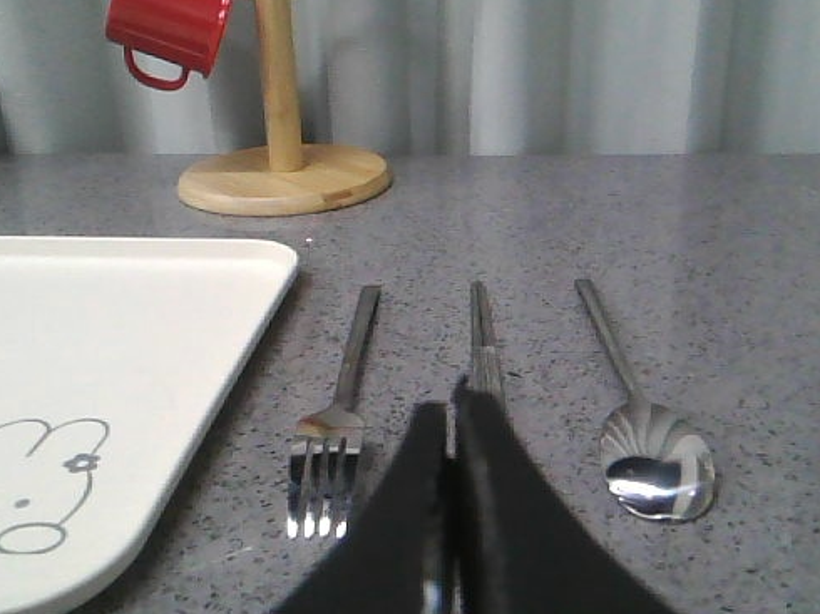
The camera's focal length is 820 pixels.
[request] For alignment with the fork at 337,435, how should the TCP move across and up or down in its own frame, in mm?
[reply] 39 millimetres left, then 89 millimetres down
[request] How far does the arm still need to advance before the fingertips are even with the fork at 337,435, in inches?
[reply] 5.3 inches
